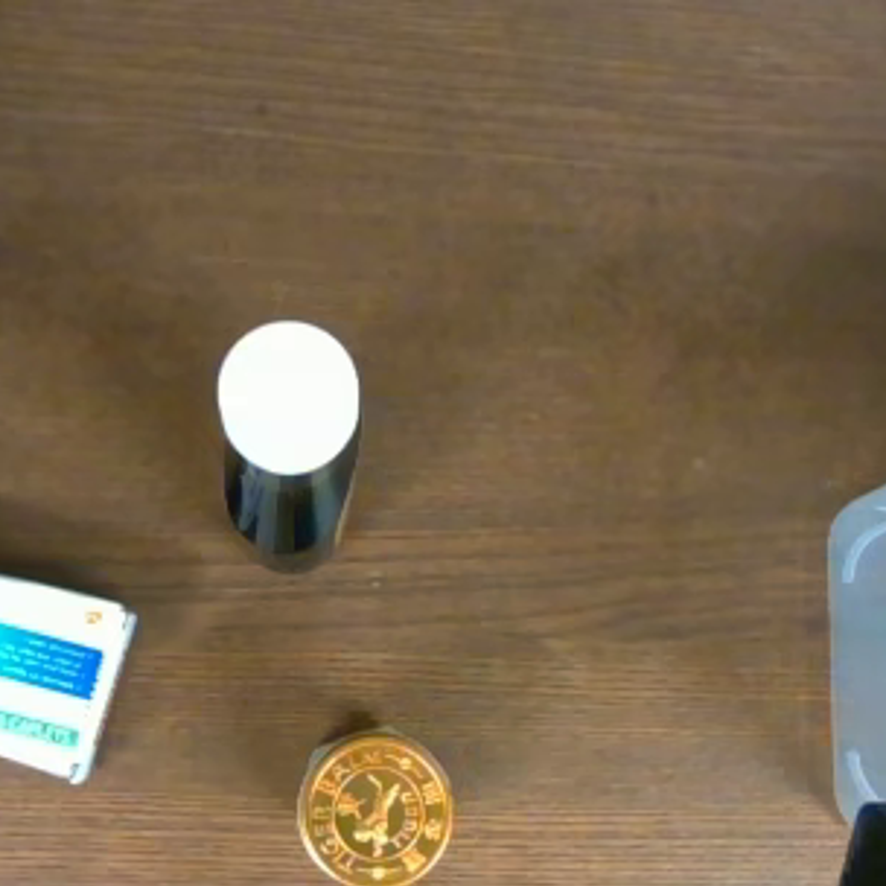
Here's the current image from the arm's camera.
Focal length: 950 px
How wide does the white cap measure? A rough figure will do.
approximately 29 mm
For this photo, is the gold round lid or the white cap closer to the camera?
the white cap
